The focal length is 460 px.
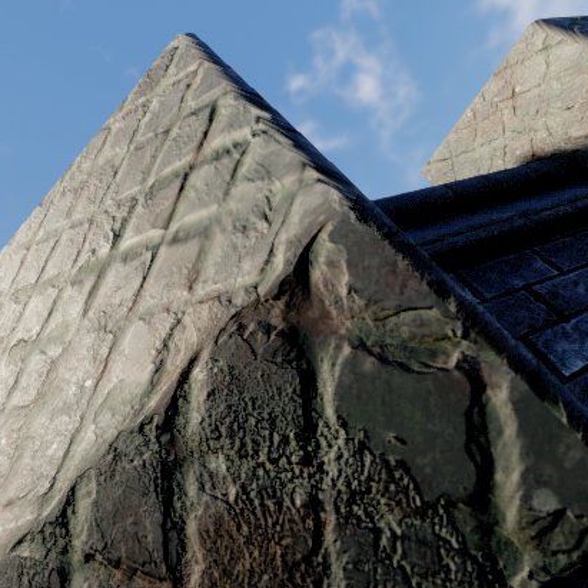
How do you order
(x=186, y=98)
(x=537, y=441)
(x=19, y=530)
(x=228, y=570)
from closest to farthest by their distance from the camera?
(x=537, y=441), (x=228, y=570), (x=19, y=530), (x=186, y=98)

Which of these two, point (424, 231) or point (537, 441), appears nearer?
point (537, 441)

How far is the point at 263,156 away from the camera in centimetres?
102

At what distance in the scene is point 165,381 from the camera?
100 centimetres

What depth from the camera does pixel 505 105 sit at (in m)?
2.51

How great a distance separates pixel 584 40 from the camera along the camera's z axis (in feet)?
6.66

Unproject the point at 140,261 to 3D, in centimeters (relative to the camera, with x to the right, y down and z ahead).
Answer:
(-39, -9, 119)

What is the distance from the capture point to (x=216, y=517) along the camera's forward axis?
3.05ft

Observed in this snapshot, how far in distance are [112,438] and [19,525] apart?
33 centimetres

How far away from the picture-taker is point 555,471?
2.32 ft

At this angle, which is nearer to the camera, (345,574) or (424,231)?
(345,574)

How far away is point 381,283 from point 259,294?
244 mm

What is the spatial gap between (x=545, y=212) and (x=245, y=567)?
1.53m

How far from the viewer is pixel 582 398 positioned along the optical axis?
1231 millimetres

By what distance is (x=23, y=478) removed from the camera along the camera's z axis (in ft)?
3.87

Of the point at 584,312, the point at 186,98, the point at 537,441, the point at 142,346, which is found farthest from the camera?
the point at 584,312

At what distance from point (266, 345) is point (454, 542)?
1.44ft

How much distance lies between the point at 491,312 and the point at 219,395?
92 cm

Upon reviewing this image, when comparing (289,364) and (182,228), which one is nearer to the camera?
(289,364)

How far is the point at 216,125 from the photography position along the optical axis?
1.19m

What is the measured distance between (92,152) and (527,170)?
192cm

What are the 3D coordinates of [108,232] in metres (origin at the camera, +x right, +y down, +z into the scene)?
(-0.55, -0.19, 1.35)

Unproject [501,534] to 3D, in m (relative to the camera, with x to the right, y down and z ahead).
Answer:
(0.31, 0.36, 0.74)
